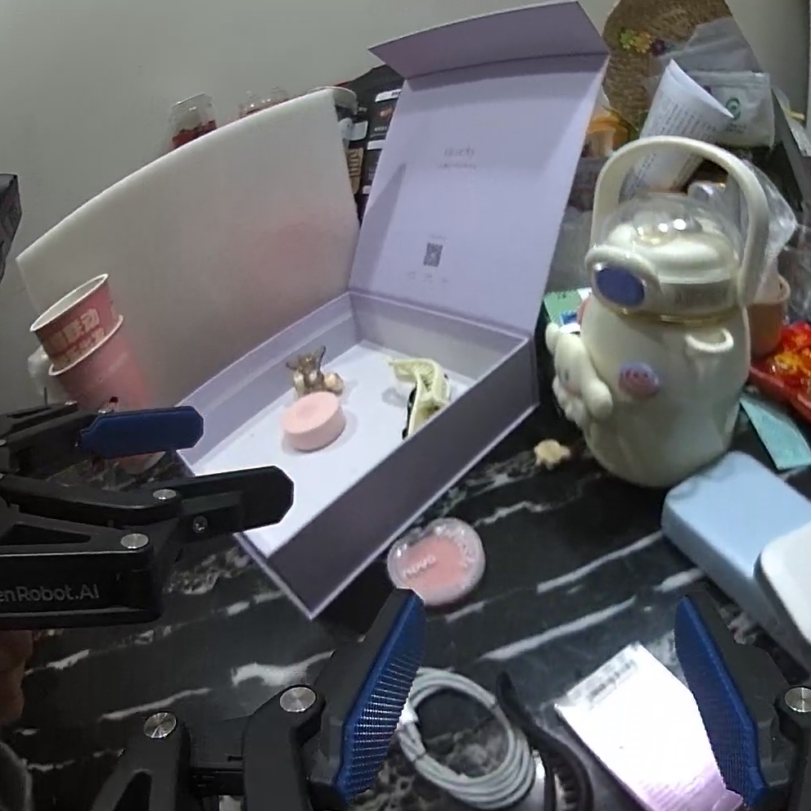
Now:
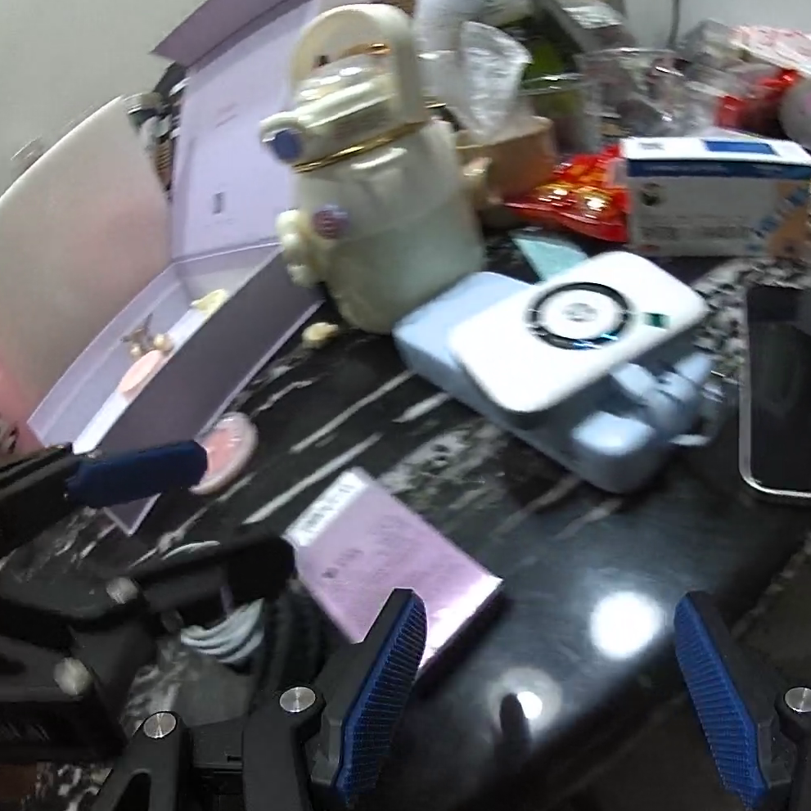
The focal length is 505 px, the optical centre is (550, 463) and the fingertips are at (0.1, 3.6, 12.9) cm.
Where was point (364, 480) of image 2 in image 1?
[650, 662]
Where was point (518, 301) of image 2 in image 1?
out of view
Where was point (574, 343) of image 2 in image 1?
out of view
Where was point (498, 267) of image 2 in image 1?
[737, 438]
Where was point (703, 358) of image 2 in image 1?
out of view
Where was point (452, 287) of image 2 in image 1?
[717, 465]
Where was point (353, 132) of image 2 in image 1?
[693, 302]
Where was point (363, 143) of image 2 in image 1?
[701, 318]
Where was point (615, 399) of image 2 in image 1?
out of view
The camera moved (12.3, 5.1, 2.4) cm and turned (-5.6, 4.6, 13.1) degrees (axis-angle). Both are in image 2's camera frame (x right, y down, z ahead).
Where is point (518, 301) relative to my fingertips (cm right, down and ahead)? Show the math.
Match in image 1: out of view, so can't triangulate
Estimated depth ≈ 20.2 cm
Right of the camera ≈ -1.3 cm
Down from the camera ≈ -6.8 cm
From the fingertips = (right, down, depth) − fingertips = (-1.3, -6.8, 20.2) − (0.1, 3.6, 12.9) = (-1.4, -10.4, 7.3) cm
Between the fingers? no
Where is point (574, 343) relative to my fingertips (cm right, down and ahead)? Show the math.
Match in image 1: out of view, so can't triangulate
Estimated depth ≈ 18.5 cm
Right of the camera = (x − centre x) × depth / focal length = (574 − 550) × 18.5 / 505 = 0.9 cm
Down from the camera = (y − centre y) × depth / focal length = (343 − 463) × 18.5 / 505 = -4.4 cm
From the fingertips = (right, down, depth) − fingertips = (0.9, -4.4, 18.5) − (0.1, 3.6, 12.9) = (0.8, -8.0, 5.6) cm
Between the fingers? no
